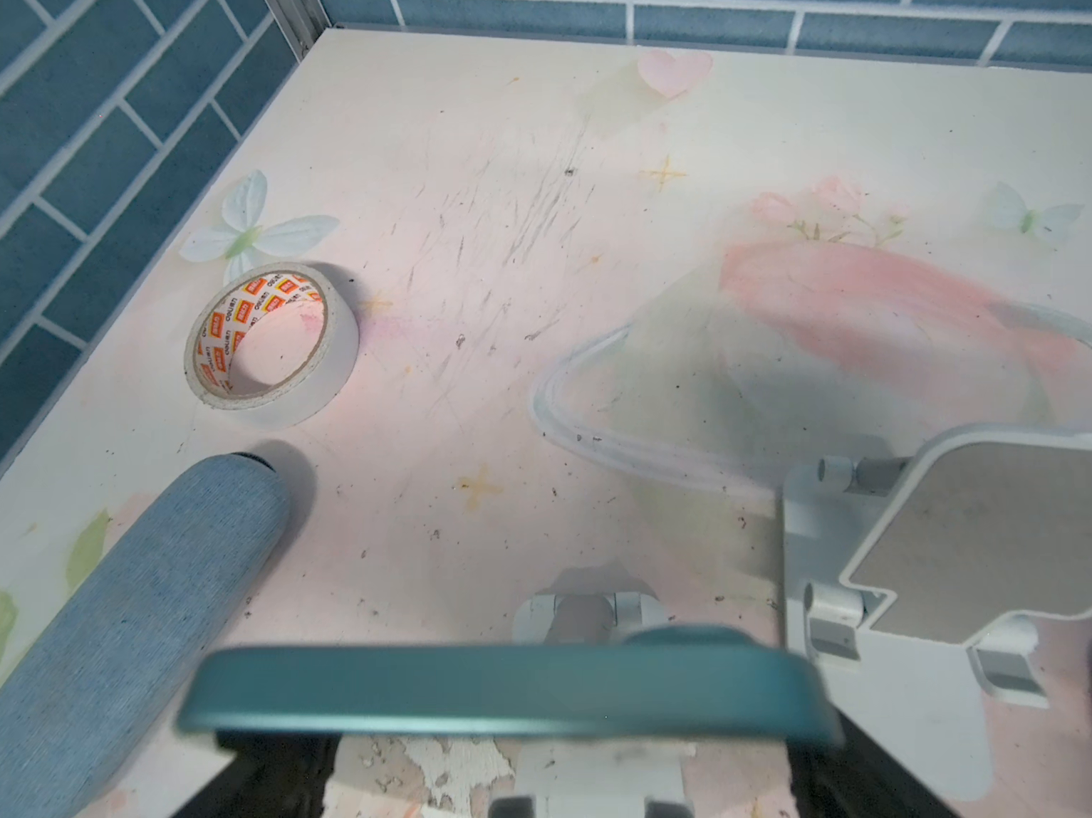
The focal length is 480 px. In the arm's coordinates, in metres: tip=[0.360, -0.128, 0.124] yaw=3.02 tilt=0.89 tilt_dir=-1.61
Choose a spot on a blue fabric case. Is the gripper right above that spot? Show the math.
Blue fabric case: pixel (100, 673)
Spot straight below the gripper: (550, 709)
Gap right in the image ≈ -0.206 m
Gap up in the image ≈ 0.006 m
Image right, in the arm's axes = (cos(yaw), sin(yaw)) = (cos(3.02), sin(3.02)) = (-0.993, 0.121)
Image up, in the arm's axes = (-sin(yaw), cos(yaw)) = (-0.121, -0.993)
Move = gap right * image right + gap up * image up = -0.206 * (-0.993, 0.121) + 0.006 * (-0.121, -0.993) = (0.204, -0.031) m
Target = tip + move = (0.360, -0.128) + (0.204, -0.031) = (0.564, -0.159) m
Length of the move = sqrt(0.204^2 + (-0.031)^2) = 0.206 m
Lined up (within 0.02 m)? 0.206 >= 0.02, so no
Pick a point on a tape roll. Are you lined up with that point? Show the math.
Tape roll: pixel (281, 285)
Spot straight below the gripper: (550, 709)
Gap right in the image ≈ -0.180 m
Gap up in the image ≈ 0.210 m
Image right, in the arm's axes = (cos(yaw), sin(yaw)) = (cos(3.02), sin(3.02)) = (-0.993, 0.121)
Image up, in the arm's axes = (-sin(yaw), cos(yaw)) = (-0.121, -0.993)
Move = gap right * image right + gap up * image up = -0.180 * (-0.993, 0.121) + 0.210 * (-0.121, -0.993) = (0.153, -0.230) m
Target = tip + move = (0.360, -0.128) + (0.153, -0.230) = (0.513, -0.358) m
Length of the move = sqrt(0.153^2 + (-0.230)^2) = 0.276 m
Lined up (within 0.02 m)? 0.276 >= 0.02, so no
